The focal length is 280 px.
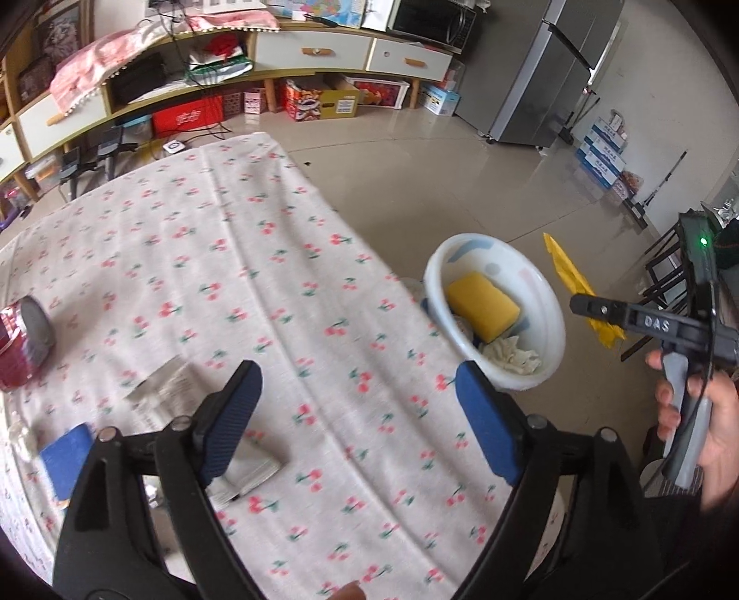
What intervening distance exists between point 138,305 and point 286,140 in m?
0.876

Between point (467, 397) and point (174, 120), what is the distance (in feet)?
3.895

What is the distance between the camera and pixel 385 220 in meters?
0.740

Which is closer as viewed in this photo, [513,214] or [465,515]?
[465,515]

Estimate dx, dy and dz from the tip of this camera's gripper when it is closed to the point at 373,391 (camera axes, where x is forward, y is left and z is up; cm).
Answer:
(5.3, -1.1, -3.3)

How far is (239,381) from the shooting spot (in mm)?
92

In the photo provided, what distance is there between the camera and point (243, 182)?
26.1 centimetres

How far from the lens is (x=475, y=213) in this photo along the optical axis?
2.839 feet

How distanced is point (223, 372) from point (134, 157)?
1042 mm

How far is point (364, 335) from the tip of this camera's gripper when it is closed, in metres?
0.076

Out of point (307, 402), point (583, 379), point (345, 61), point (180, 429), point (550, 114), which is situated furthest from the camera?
point (550, 114)

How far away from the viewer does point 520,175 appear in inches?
45.93

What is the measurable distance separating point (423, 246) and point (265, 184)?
20.66 inches

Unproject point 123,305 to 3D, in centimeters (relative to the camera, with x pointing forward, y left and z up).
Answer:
(17.0, 18.7, -1.2)

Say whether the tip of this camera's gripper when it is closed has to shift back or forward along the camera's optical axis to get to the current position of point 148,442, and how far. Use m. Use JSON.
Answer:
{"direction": "back", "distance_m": 0.073}

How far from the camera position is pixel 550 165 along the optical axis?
4.792 ft

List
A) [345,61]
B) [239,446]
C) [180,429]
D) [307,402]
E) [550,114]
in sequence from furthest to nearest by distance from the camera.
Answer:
[550,114] > [345,61] > [307,402] > [239,446] > [180,429]

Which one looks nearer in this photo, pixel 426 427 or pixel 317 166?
pixel 426 427

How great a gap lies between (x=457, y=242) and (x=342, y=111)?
0.994m

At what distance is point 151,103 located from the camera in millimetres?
610

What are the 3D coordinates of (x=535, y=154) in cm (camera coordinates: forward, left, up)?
(145.6, -117.3, 89.7)

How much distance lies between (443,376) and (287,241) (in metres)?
0.168

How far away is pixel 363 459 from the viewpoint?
15.6 centimetres

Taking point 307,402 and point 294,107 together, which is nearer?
point 307,402

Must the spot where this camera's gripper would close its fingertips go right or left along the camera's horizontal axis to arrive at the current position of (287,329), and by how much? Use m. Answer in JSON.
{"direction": "left", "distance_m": 0.048}

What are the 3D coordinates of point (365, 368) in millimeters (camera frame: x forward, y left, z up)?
(191, -5, -54)

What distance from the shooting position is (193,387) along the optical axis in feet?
0.493
